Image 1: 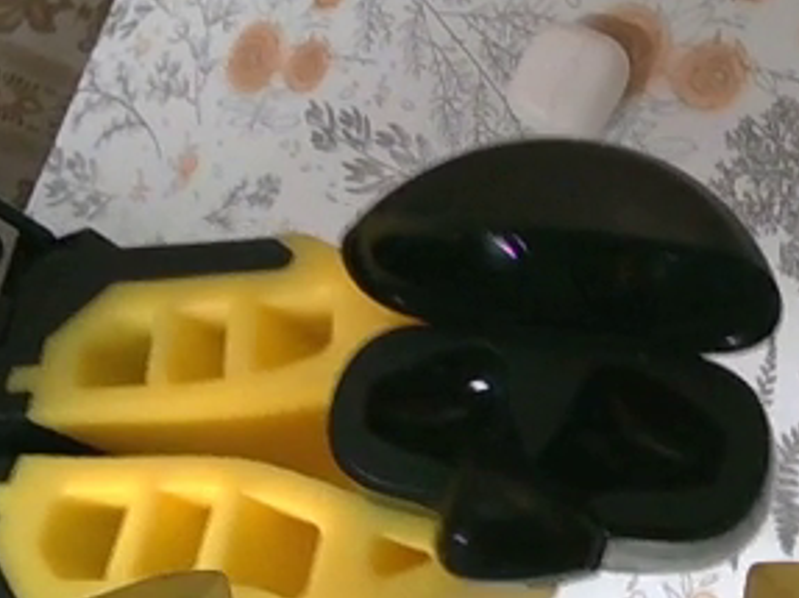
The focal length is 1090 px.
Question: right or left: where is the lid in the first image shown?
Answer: right

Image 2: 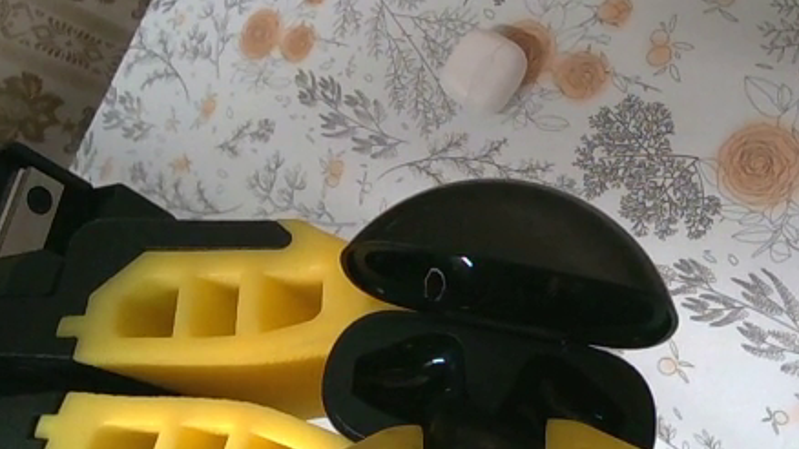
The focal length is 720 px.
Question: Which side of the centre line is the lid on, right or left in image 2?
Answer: right

